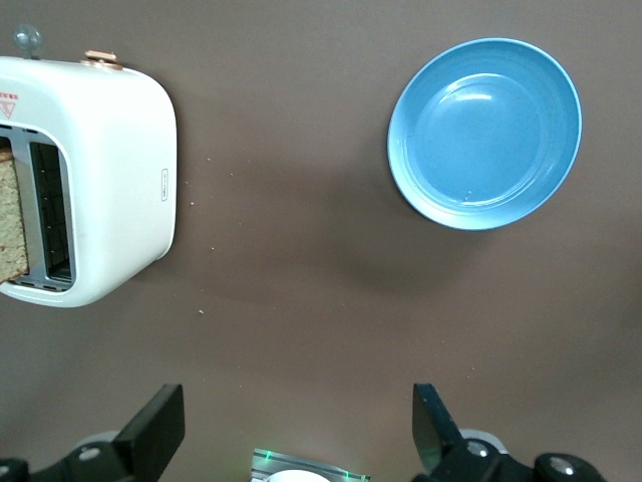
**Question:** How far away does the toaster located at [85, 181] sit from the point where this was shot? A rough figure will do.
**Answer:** It's 33 cm away.

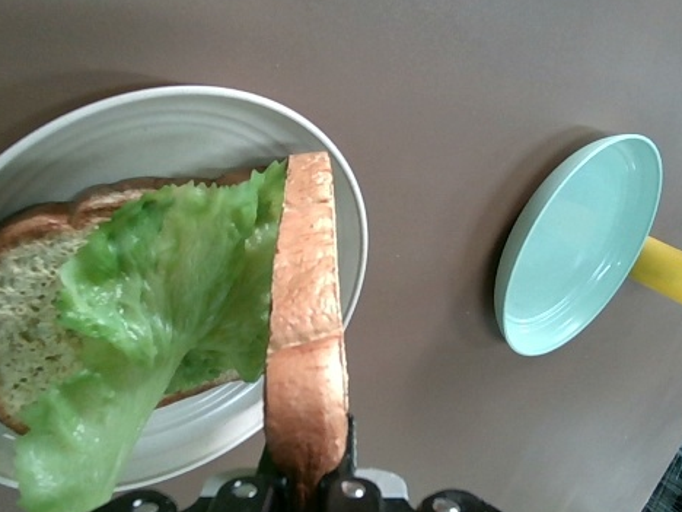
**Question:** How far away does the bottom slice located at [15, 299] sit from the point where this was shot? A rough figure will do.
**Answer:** It's 21 cm away.

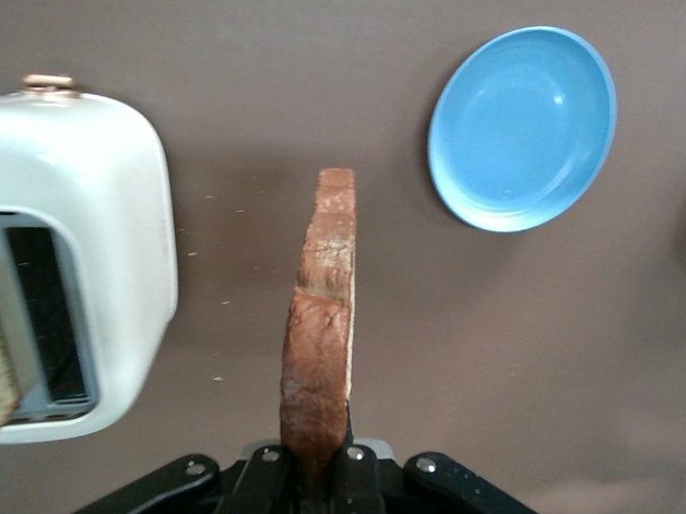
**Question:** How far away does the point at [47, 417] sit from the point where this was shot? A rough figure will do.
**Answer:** It's 29 cm away.

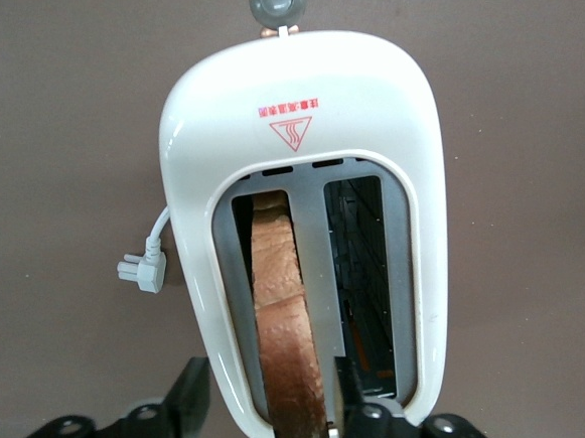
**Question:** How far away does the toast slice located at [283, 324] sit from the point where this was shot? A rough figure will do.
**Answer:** It's 13 cm away.

